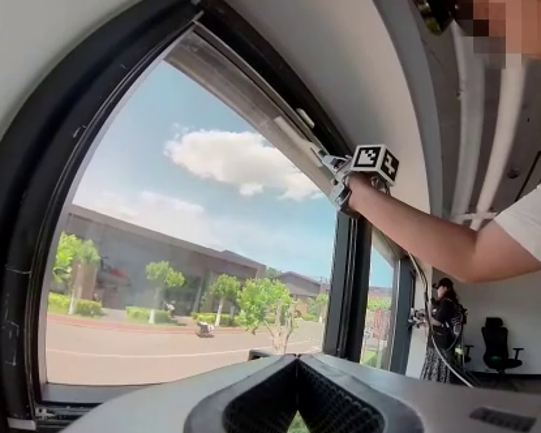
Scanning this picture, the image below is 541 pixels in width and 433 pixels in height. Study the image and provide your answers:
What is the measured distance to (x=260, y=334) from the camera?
0.445 m

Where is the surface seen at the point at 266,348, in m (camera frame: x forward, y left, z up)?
(0.449, 0.018, -0.347)

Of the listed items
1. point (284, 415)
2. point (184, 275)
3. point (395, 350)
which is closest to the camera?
point (284, 415)

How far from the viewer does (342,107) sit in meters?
0.674

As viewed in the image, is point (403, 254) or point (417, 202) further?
point (403, 254)

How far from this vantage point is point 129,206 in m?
0.310

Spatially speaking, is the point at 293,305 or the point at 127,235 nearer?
the point at 127,235

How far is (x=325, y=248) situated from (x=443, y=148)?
0.973 m

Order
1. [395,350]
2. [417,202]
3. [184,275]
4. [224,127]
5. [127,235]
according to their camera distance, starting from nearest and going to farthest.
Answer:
1. [127,235]
2. [184,275]
3. [224,127]
4. [417,202]
5. [395,350]

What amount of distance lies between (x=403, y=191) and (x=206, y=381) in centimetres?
123.8

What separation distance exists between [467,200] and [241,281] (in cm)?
173.1

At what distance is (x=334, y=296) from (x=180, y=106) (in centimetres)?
74.9

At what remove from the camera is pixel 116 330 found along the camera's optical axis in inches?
9.75

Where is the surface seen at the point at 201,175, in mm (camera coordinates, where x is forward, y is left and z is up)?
(419, 145, 89)

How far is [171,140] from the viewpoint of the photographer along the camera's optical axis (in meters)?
0.383

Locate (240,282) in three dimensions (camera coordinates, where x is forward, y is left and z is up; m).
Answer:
(0.439, 0.072, -0.150)

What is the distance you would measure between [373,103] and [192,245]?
0.720 m

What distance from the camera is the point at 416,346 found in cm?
200.2

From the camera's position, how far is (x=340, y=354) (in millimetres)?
572

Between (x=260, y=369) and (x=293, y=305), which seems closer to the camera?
(x=260, y=369)

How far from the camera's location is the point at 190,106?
0.422 meters

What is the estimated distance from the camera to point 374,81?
54.2cm

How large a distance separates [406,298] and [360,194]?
7.878 ft
